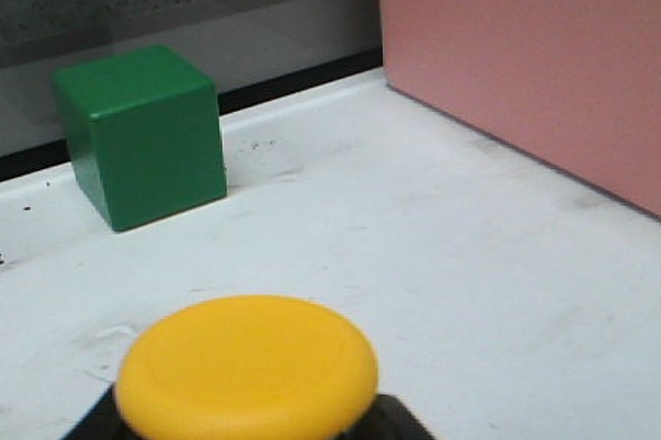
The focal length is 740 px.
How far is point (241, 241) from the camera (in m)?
0.27
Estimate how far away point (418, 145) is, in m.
0.32
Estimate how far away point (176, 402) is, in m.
0.10
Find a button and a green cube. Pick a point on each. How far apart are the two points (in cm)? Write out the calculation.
Button: pixel (238, 381), depth ≈ 10.1 cm
Green cube: pixel (136, 111), depth ≈ 25.9 cm
Gap across the image ≈ 8.2 cm
Depth gap = 25.9 − 10.1 = 15.8 cm
Distance = √(gap across the image² + depth gap²) = √(8.2² + 15.8²) = 17.8 cm
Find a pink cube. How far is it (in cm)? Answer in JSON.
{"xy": [595, 56], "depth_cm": 25.2}
